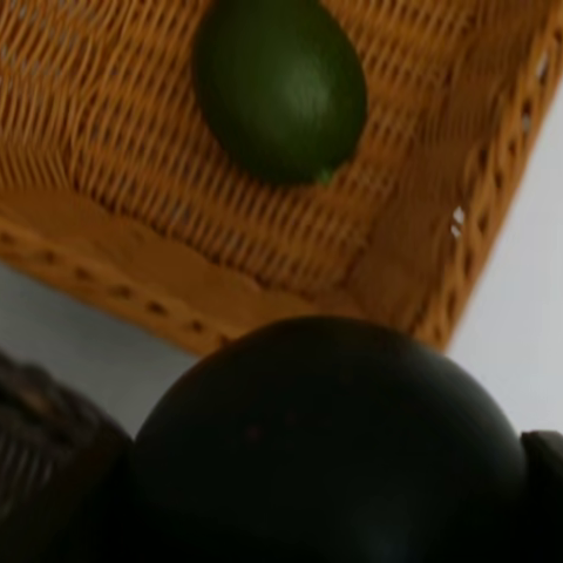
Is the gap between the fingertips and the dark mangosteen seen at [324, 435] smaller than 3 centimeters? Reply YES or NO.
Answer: NO
